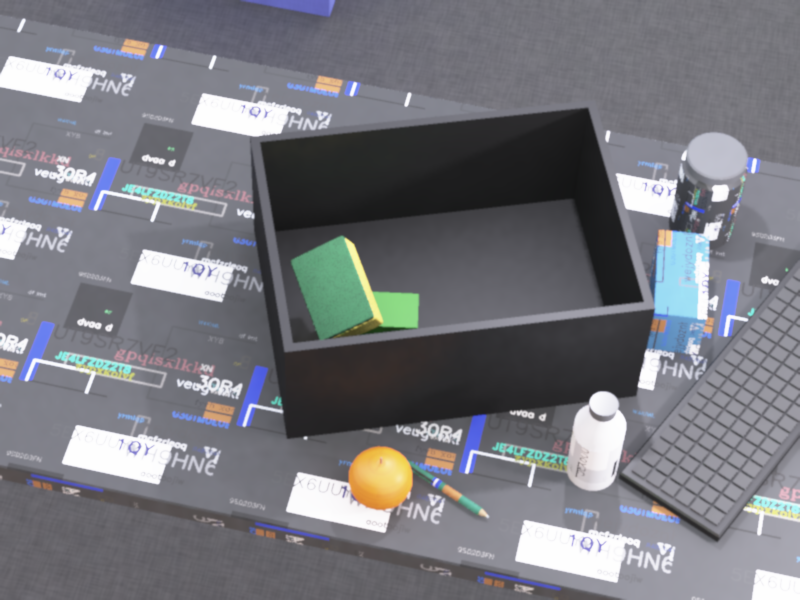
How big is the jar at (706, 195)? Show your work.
Actual size ≈ 12.2 cm
Edges: (697, 233), (723, 134)
Size in the image = √((723 - 697)² + (233 - 134)²) = 102 px
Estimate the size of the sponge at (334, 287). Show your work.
Actual size ≈ 10.7 cm
Edges: (319, 247), (353, 335)
Size in the image = √((353 - 319)² + (335 - 247)²) = 94 px
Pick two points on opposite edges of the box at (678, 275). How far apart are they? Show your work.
Actual size ≈ 13.9 cm
Edges: (676, 351), (680, 232)
Size in the image = √((680 - 676)² + (351 - 232)²) = 119 px
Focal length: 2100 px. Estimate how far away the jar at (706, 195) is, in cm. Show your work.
Depth = focal length · actual size / size in the image = 2100 · 12.2 / 102 = 251.2 cm
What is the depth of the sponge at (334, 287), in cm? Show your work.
Depth = focal length · actual size / size in the image = 2100 · 10.7 / 94 = 239.0 cm
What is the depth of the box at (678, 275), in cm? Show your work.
Depth = focal length · actual size / size in the image = 2100 · 13.9 / 119 = 245.3 cm
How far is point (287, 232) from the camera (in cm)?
250.6
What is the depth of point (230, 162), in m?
2.572
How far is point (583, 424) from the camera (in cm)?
223.8
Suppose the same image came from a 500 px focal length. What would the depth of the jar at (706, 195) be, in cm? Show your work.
Depth = focal length · actual size / size in the image = 500 · 12.2 / 102 = 59.8 cm
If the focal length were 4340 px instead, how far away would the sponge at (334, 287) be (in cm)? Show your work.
Depth = focal length · actual size / size in the image = 4340 · 10.7 / 94 = 494.0 cm
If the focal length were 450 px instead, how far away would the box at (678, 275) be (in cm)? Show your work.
Depth = focal length · actual size / size in the image = 450 · 13.9 / 119 = 52.6 cm
